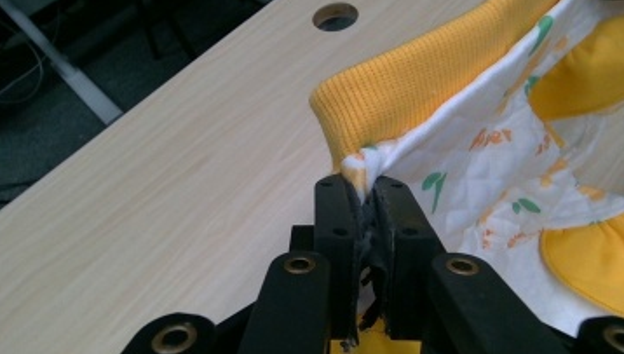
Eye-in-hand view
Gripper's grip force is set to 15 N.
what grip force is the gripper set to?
The grip force is set to 15 N.
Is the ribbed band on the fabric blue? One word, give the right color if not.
Yellow
How much extra depth does the surface at <98, 110> have over the printed cloth at <445, 180>?
125.2 centimeters
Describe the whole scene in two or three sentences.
A black two-jaw gripper reaches in from the bottom and holds a white fabric item with green and orange prints and yellow trim. It sits over a pale wood-look tabletop with a round hole near the top edge. Dark floor is visible past the table at the upper left.
At what distance from the camera does the surface at <549, 306> appear?
22.2 centimeters
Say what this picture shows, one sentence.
A black gripper is pinching the edge of a white printed fabric item with yellow trim over a light wood-look table.
Compute the norm of the vector from the surface at <149, 257> to the printed cloth at <445, 180>.
24.1 centimeters
